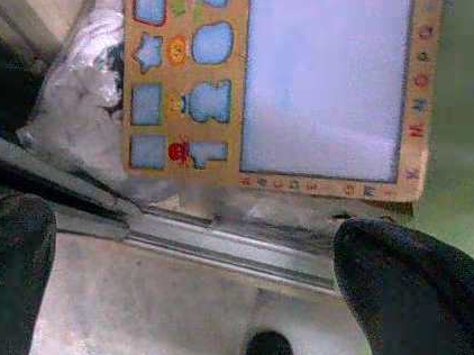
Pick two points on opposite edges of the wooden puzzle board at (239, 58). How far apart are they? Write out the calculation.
Real size ≈ 16.7 cm
Edges: (124, 54), (435, 66)
Size in pixels = √((435 − 124)² + (66 − 54)²) = 311 px
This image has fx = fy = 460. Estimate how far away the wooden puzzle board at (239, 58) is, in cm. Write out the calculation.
Depth = focal length × real size ÷ size in pixels = 460 × 16.7 ÷ 311 = 24.7 cm
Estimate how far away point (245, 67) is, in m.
0.246
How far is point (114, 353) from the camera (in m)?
0.634
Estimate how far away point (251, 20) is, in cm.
24.1
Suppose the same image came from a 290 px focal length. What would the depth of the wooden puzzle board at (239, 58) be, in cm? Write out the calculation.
Depth = focal length × real size ÷ size in pixels = 290 × 16.7 ÷ 311 = 15.6 cm
